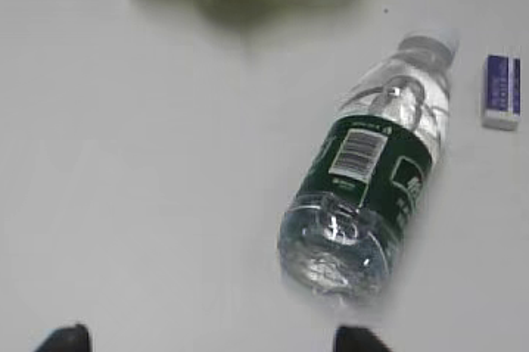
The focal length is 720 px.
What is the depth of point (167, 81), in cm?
46.4
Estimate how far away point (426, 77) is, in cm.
40.5
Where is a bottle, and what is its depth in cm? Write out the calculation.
Location: (370, 184)
Opposite edges: (322, 144), (424, 187)
Apparent size = √((424 - 322)² + (187 - 144)²) = 111 px
Real size ≈ 5.6 cm
Depth = focal length × real size / apparent size = 720 × 5.6 / 111 = 36.3 cm
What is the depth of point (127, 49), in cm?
47.9
